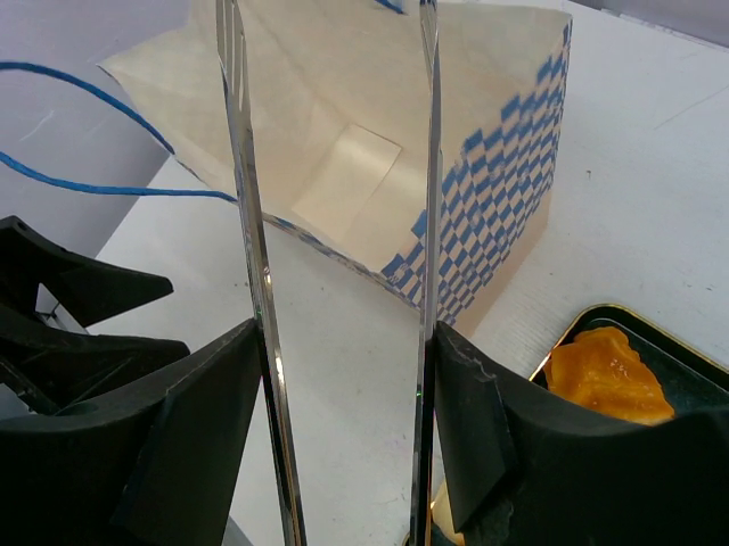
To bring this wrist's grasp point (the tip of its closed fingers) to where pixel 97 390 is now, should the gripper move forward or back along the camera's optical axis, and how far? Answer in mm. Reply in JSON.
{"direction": "forward", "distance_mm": 127}

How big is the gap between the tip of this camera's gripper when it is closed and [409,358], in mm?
332

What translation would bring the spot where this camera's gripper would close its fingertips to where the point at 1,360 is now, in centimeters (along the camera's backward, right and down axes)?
(-8.7, -18.8, 2.7)

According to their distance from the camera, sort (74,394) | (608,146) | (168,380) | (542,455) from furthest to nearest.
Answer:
(608,146)
(74,394)
(168,380)
(542,455)

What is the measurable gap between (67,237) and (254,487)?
467 millimetres

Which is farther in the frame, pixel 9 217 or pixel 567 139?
pixel 567 139

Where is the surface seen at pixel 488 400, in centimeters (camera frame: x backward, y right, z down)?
(-8.2, 2.3, 2.2)

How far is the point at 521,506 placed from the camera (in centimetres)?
6.6

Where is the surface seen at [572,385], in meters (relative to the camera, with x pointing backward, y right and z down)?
(-0.352, 0.165, 0.084)

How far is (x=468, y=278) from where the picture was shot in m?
0.36

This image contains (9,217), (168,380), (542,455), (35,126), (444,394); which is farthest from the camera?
(35,126)

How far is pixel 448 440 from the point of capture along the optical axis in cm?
11.7

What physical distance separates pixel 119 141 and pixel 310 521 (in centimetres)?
57.1

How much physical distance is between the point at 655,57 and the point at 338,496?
22.08 inches

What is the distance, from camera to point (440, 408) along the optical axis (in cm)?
12.9

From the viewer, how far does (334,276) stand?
52.3 cm

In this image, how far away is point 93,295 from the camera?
1.164 feet

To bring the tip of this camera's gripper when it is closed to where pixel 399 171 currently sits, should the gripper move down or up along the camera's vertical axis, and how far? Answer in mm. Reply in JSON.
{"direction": "up", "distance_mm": 135}

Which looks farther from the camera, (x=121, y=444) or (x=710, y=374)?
(x=710, y=374)

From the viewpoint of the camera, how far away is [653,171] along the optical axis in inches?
16.96

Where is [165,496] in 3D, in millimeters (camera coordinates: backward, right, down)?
(-78, -35, 38)

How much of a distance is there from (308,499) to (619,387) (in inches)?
12.85

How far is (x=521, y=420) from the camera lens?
0.07 m

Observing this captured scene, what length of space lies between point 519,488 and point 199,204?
2.056ft

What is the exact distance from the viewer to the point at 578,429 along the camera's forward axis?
0.202ft

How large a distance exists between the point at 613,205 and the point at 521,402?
1.402 feet

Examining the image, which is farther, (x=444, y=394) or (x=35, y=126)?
(x=35, y=126)
